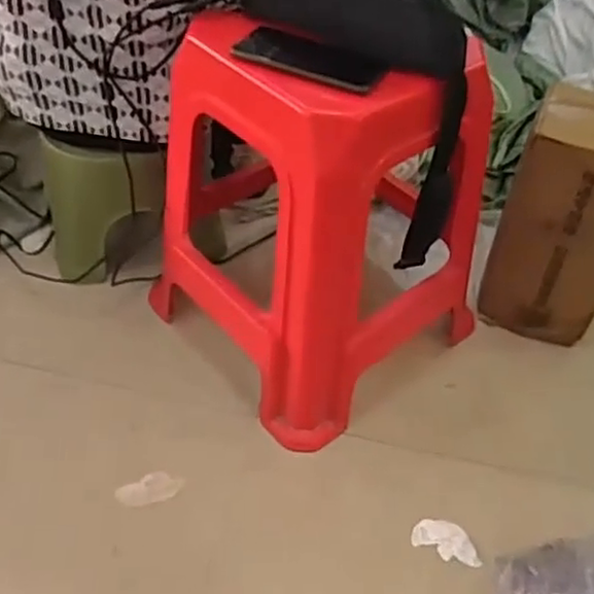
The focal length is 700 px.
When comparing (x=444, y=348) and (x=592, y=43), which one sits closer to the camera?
(x=444, y=348)

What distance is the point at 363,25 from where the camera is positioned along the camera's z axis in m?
0.81

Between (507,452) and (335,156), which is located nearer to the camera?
(335,156)

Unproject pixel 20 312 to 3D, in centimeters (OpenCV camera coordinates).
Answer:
(-43.7, 2.3, 113.4)

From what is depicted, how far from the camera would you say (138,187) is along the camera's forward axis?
106.0cm

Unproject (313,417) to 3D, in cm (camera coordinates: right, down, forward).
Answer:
(2.4, 17.2, 101.6)

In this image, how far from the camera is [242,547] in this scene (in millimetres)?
908

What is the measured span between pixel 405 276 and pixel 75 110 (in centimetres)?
60.3

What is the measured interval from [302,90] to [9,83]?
0.51m

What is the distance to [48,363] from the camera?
1.09 metres

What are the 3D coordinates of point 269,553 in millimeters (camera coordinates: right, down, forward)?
(-34, 322, 903)

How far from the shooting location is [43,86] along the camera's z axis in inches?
40.08

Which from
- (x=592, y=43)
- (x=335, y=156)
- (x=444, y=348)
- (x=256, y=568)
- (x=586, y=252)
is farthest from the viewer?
(x=592, y=43)

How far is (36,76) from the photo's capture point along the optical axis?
100.7cm

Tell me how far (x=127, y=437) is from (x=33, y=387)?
0.17 meters

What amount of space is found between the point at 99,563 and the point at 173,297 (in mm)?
416

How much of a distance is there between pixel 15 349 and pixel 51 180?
0.30 m

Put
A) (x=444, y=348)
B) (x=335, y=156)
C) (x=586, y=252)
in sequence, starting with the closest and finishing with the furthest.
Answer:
(x=335, y=156) < (x=586, y=252) < (x=444, y=348)

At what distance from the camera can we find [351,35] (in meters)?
0.82

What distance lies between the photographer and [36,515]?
0.95 meters

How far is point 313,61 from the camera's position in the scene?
87.1cm

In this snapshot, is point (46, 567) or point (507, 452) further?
point (507, 452)

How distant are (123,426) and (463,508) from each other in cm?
49.6
